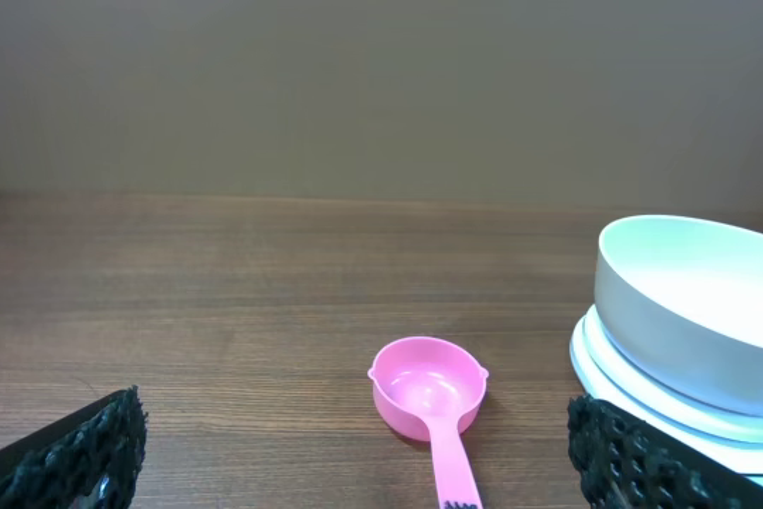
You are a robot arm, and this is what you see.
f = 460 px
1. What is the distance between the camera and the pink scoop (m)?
approximately 0.324m
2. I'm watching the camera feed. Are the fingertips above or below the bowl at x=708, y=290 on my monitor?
below
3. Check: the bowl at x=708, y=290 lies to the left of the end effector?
no
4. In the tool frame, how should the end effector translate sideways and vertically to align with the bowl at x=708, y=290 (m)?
right 0.272m, down 0.113m
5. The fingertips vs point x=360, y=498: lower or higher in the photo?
higher
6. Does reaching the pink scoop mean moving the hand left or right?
right
